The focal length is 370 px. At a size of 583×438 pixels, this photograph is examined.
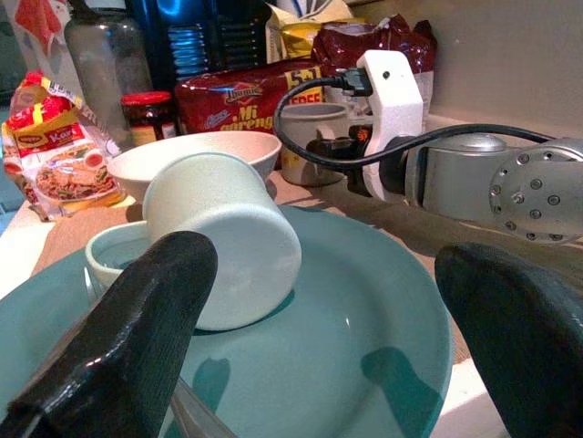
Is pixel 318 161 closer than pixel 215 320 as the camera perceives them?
No

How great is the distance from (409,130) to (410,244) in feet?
0.28

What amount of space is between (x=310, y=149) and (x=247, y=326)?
18.6cm

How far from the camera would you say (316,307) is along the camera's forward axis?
0.703ft

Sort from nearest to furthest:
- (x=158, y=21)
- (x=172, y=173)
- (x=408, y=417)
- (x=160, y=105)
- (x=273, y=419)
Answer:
(x=408, y=417) → (x=273, y=419) → (x=172, y=173) → (x=160, y=105) → (x=158, y=21)

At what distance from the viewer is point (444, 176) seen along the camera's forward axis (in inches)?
9.34

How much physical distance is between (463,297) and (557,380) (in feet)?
0.10

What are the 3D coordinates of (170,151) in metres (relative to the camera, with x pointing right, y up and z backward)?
(-0.133, 0.071, -0.394)

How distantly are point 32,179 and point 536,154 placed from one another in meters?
0.43

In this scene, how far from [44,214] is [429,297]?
388 millimetres

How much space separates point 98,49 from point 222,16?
0.704ft

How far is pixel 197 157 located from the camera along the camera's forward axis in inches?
9.07

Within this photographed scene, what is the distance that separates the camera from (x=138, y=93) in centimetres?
49.2

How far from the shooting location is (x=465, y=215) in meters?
0.23

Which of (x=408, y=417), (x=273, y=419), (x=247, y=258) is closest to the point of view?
(x=408, y=417)

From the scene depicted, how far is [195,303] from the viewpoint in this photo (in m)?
0.09

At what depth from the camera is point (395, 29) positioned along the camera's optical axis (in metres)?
0.47

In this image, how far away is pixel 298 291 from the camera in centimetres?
22.8

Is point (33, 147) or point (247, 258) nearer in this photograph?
point (247, 258)

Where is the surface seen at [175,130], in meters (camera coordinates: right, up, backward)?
(-0.154, 0.113, -0.473)

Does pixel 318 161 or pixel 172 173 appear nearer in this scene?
pixel 172 173

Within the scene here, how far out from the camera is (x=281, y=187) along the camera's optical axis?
41.9 centimetres

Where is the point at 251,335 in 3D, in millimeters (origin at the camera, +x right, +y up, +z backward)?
(-24, -63, -199)
